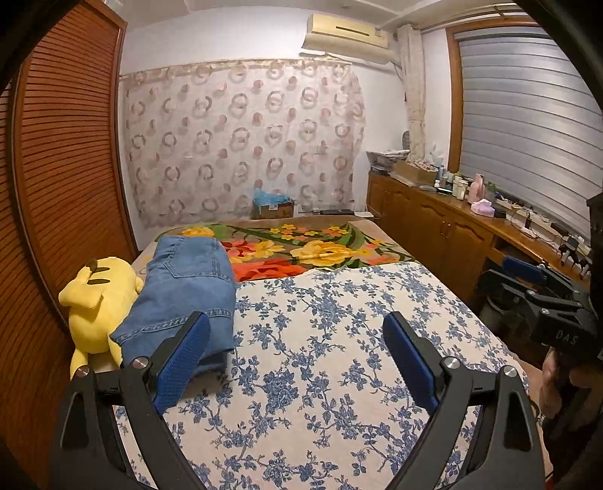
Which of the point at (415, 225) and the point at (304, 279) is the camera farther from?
point at (415, 225)
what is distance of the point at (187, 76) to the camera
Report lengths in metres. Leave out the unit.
1.41
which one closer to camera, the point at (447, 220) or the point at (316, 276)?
point at (316, 276)
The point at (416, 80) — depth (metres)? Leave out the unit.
1.50
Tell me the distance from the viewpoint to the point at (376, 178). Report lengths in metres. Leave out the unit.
2.13
